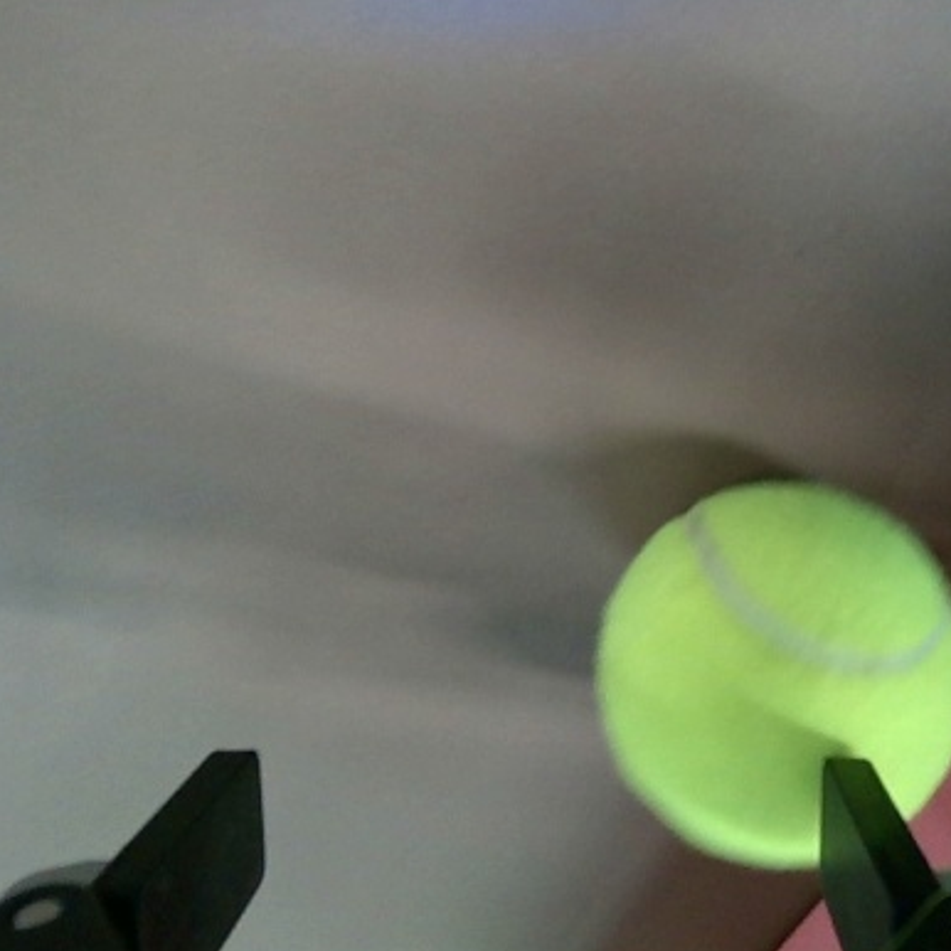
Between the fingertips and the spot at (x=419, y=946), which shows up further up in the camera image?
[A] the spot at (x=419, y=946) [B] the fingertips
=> [B]
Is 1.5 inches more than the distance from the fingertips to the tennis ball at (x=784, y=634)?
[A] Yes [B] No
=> [B]
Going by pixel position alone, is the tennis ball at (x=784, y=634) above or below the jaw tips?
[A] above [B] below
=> [A]
